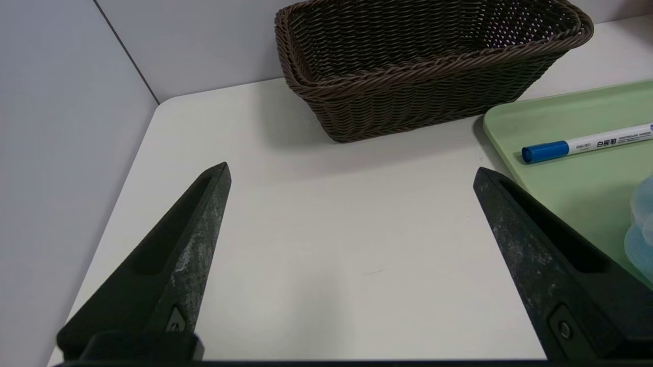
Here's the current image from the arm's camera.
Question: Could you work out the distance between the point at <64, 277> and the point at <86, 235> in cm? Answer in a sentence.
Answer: The distance is about 4.8 cm.

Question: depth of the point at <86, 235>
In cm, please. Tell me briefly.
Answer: About 33.4 cm from the camera.

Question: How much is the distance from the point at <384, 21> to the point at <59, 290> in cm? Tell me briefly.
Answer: ~46.4 cm

